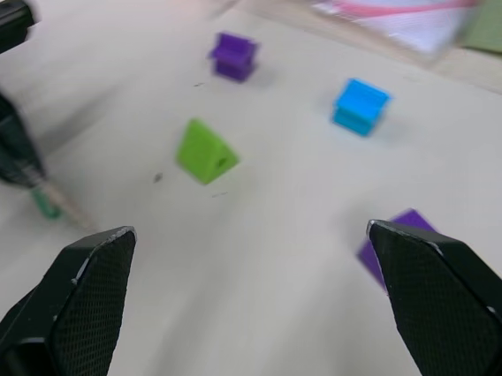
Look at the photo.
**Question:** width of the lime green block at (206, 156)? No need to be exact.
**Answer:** 3 cm

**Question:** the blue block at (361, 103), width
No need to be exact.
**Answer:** Approximately 3 cm.

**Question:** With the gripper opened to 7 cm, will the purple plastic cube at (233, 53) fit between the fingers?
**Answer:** Yep

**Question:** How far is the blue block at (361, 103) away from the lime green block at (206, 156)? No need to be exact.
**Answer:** It comes to 12 cm.

